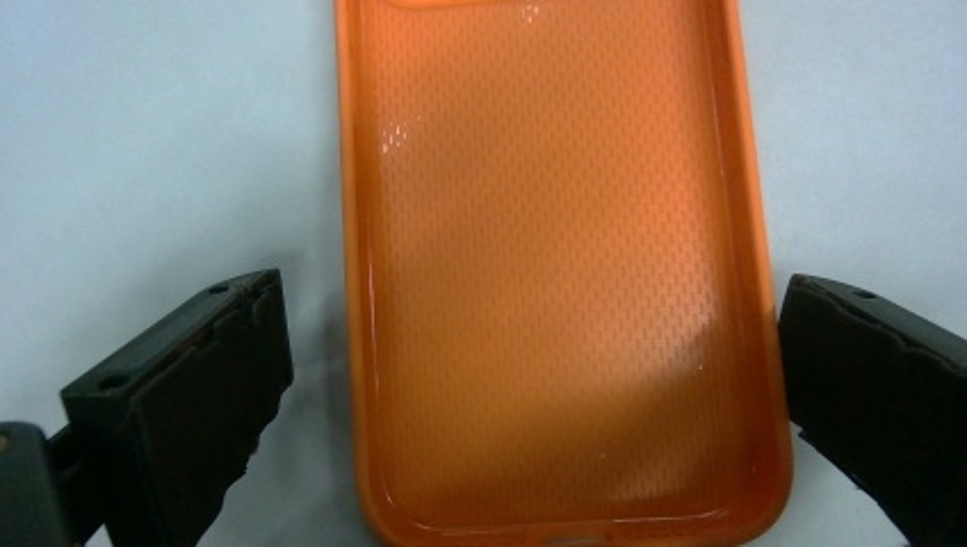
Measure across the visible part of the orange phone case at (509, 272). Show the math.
Actual size ~ 7.9 cm
Opposite edges: (346, 279), (768, 263)
Apparent size = sqrt((768 - 346)**2 + (279 - 263)**2) = 422 px
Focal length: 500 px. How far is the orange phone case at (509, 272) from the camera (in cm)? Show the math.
Distance = focal length * actual size / apparent size = 500 * 7.9 / 422 = 9.4 cm
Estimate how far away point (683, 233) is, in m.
0.10
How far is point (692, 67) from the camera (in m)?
0.10
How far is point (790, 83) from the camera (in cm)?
10.0
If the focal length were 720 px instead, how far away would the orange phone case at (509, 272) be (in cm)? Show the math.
Distance = focal length * actual size / apparent size = 720 * 7.9 / 422 = 13.5 cm
